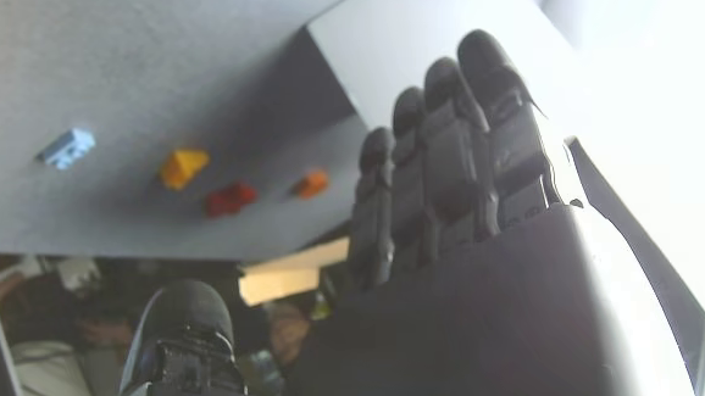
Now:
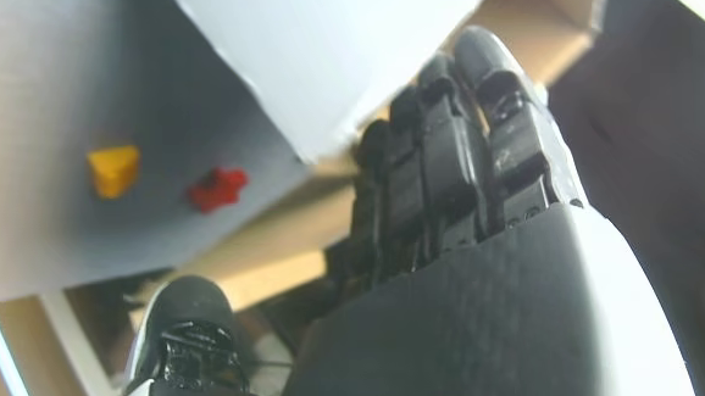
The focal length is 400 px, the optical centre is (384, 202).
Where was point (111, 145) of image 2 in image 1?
[193, 148]
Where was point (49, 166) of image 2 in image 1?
[146, 152]
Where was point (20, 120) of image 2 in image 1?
[158, 116]
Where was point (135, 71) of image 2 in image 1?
[247, 105]
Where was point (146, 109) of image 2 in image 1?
[234, 130]
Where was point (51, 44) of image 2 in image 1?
[218, 77]
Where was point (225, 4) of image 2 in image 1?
[382, 109]
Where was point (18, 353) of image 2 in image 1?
out of view
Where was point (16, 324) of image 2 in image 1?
out of view
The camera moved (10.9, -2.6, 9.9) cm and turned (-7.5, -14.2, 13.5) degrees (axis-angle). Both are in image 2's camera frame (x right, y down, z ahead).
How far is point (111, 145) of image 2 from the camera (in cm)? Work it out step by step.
In image 1: (193, 148)
Lens distortion: small
Without the rotation = (193, 148) rotated by (7.5, 14.2, -13.5) degrees = (288, 133)
Shift in x = 288 − 111 = 177 px
Pixels from centre = 288 − 384 = -96 px
Depth = (focal length × move right − pixels from centre × move ahead) / shift = (400 × 10.9 − (-96) × 9.9) / 177 = (4360 − (-950.4)) / 177 = 5310.4 / 177 = 30.0 cm
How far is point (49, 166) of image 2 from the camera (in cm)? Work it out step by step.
In image 1: (146, 152)
Lens distortion: small
Without the rotation = (146, 152) rotated by (7.5, 14.2, -13.5) degrees = (252, 148)
Shift in x = 252 − 49 = 203 px
Pixels from centre = 252 − 384 = -132 px
Depth = (focal length × move right − pixels from centre × move ahead) / shift = (400 × 10.9 − (-132) × 9.9) / 203 = (4360 − (-1306.8)) / 203 = 5666.8 / 203 = 27.9 cm
